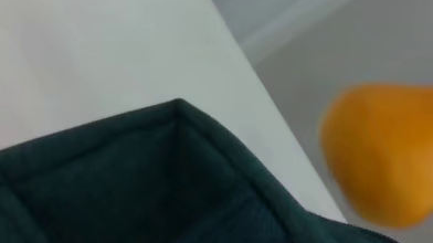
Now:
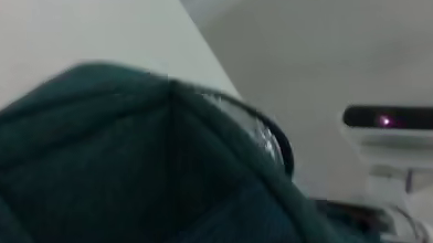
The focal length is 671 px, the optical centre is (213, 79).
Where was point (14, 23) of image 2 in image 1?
[79, 66]
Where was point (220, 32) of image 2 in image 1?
[274, 66]
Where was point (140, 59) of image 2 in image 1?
[196, 98]
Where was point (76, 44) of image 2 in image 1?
[136, 85]
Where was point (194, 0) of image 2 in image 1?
[249, 35]
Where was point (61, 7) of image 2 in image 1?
[122, 49]
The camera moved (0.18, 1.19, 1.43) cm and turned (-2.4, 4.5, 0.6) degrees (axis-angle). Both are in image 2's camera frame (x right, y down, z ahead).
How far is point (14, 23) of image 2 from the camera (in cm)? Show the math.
Same point in image 1: (79, 66)
Lens distortion: small
With the camera's turn undone = (79, 66) rotated by (2.4, -4.5, -0.6) degrees = (23, 39)
Parallax in y = 39 − 23 = 16 px
Pixels from centre = 39 − 79 = -40 px
Depth = (focal length × move down − pixels from centre × move ahead) ÷ parallax = (671 × 1.19 − (-40) × 1.43) ÷ 16 = (798.49 − (-57.2)) ÷ 16 = 855.69 ÷ 16 = 53.5 cm
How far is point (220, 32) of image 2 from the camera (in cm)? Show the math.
Same point in image 1: (274, 66)
Lens distortion: small
With the camera's turn undone = (274, 66) rotated by (2.4, -4.5, -0.6) degrees = (221, 38)
Parallax in y = 38 − 32 = 6 px, too small to triangulate
Estimated depth ≈ 162.7 cm
